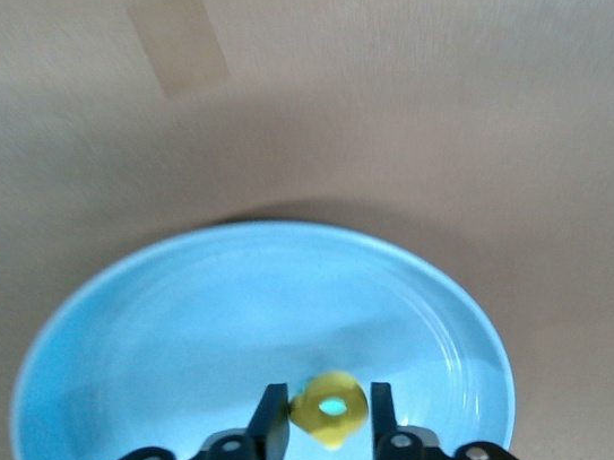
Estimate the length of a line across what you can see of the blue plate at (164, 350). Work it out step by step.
Actual size ≈ 17.0 cm
Edges: (18, 378), (488, 321)
Size in the image = √((488 - 18)² + (378 - 321)²) = 473 px
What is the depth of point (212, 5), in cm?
14.0
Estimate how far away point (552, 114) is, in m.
0.167
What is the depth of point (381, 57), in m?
0.152
